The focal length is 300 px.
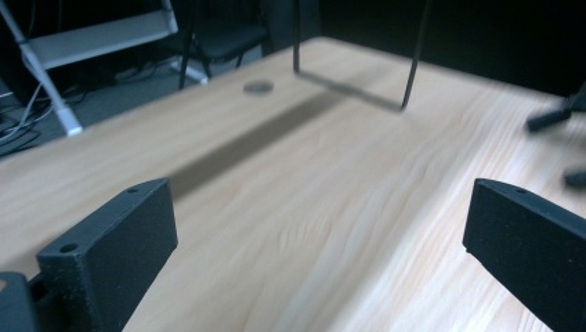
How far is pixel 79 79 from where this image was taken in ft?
6.700

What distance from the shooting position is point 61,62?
5.911ft

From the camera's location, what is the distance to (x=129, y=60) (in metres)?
2.256

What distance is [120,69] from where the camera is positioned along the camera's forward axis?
2241mm

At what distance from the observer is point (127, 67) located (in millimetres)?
2274

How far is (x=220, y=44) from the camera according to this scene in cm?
126.8

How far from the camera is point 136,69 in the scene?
7.602ft

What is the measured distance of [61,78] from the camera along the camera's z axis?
6.468 ft

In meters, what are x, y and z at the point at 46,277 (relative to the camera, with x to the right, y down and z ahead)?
(-0.046, 0.021, 0.055)

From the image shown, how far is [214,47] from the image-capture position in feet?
4.100
